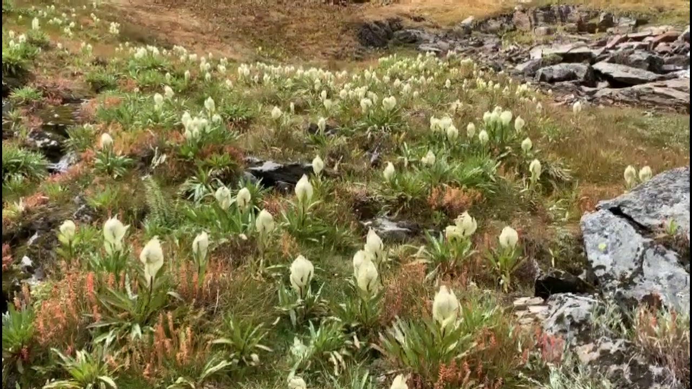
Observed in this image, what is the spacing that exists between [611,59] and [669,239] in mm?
23686

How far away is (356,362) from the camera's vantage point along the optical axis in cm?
363

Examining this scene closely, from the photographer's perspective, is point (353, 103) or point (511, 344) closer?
point (511, 344)

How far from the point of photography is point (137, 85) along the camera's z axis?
12859 mm

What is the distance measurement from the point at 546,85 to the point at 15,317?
21719mm

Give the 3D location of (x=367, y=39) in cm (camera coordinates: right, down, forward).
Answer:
(163, -1152, 3756)

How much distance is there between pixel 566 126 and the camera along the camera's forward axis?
11.7 metres

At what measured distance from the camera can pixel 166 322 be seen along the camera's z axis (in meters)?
3.73

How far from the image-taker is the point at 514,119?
11594 millimetres

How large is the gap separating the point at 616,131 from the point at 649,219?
865cm

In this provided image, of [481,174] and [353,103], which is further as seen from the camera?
[353,103]

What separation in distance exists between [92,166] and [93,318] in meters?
4.15

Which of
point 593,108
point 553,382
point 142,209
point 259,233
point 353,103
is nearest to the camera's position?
point 553,382

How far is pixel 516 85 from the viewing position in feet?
64.1

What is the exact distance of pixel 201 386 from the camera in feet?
10.9

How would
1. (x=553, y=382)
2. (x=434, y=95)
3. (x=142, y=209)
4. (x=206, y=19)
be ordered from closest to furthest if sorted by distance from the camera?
(x=553, y=382) → (x=142, y=209) → (x=434, y=95) → (x=206, y=19)

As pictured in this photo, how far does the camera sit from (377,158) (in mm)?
8422

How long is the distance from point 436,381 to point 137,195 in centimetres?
475

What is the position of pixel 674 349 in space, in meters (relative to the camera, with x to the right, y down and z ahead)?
(2.04, 0.97, 3.14)

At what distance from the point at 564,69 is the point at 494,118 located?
1616 cm

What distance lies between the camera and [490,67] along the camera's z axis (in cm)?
2505

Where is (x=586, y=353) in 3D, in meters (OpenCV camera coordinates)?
(1.63, 1.07, 3.42)
